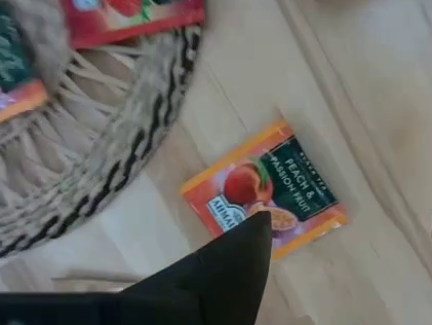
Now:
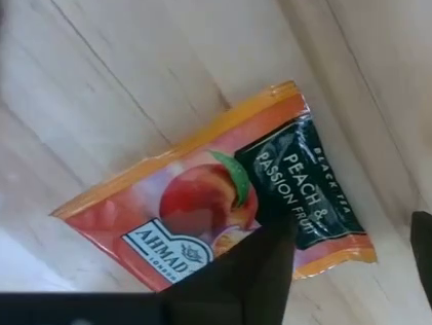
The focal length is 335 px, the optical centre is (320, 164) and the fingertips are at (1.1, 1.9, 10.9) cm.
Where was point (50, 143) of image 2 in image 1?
[197, 144]
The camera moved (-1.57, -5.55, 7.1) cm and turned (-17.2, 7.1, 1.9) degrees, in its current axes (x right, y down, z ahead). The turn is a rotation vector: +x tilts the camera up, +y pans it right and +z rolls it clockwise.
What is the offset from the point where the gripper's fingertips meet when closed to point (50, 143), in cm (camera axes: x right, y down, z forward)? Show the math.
Same point in image 1: (197, 144)
Lens distortion: small
Corrected for the turn = (197, 144) rotated by (17.2, -7.1, -1.9) degrees = (134, 39)
Shift in y = 39 - 143 = -104 px
Pixels from centre = 39 - 164 = -125 px
Depth = (focal length · move down - pixels from centre · move ahead) / shift = (335 · (-5.55) - (-125) · 7.1) / (-104) = (-1859.25 - (-887.5)) / (-104) = -971.75 / (-104) = 9.3 cm
Right of the camera = (x - centre x) · depth / focal length = (50 - 320) · 9.3 / 335 = -7.5 cm
Down from the camera = (y - centre y) · depth / focal length = (143 - 164) · 9.3 / 335 = -0.6 cm
Offset = (right, down, depth) - fingertips = (-7.5, -0.6, 9.3) - (1.1, 1.9, 10.9) = (-8.6, -2.5, -1.6) cm
Would closing now pinch that exact spot? no
